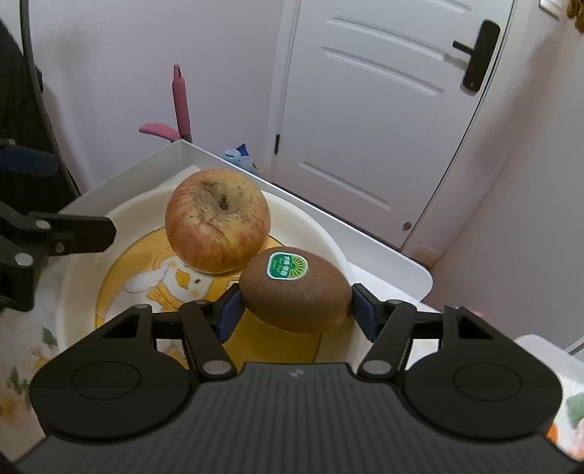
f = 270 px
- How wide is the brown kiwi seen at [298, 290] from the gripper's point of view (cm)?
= 5.6
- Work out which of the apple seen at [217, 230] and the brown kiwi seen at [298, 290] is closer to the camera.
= brown kiwi
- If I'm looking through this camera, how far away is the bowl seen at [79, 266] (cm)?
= 14.3
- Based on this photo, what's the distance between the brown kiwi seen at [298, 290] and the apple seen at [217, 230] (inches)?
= 2.4
